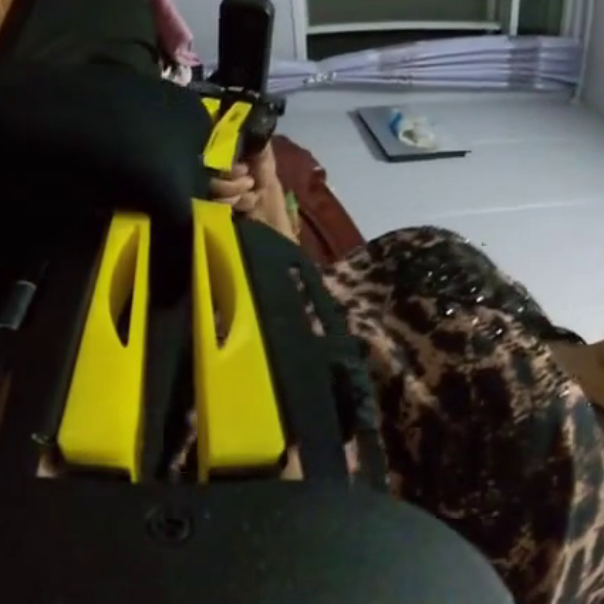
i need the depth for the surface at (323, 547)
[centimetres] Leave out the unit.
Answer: 6
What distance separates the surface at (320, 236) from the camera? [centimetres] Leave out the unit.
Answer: 177
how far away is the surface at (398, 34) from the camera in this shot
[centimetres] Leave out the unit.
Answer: 260
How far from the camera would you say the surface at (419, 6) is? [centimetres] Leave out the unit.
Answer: 247
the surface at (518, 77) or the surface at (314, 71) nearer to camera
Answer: surface at (314, 71)
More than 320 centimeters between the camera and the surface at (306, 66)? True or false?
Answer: false
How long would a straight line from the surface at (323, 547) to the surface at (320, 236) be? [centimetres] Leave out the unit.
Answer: 174
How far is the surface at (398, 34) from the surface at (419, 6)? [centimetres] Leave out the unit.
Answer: 28
